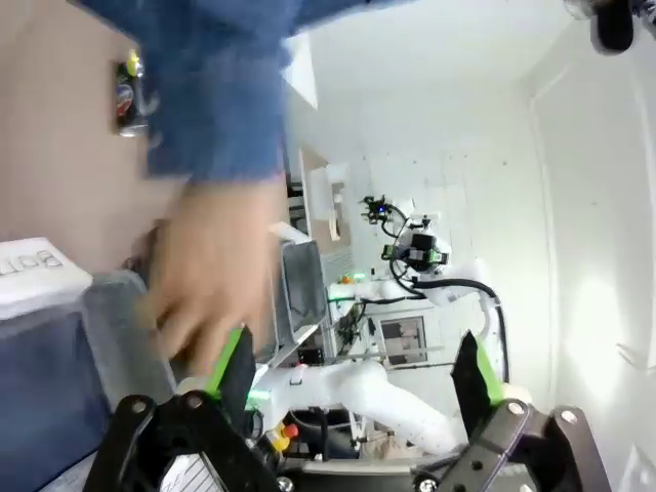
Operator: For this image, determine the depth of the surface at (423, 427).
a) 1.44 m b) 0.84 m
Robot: b
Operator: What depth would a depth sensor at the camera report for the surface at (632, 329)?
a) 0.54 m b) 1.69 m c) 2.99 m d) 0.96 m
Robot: b
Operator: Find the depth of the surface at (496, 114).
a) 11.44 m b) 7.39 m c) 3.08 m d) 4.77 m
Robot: c
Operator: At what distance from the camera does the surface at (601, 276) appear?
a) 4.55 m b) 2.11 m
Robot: b
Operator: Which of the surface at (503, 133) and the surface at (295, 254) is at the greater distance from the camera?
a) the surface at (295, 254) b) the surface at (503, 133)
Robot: b
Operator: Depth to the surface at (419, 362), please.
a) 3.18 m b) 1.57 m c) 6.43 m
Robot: a
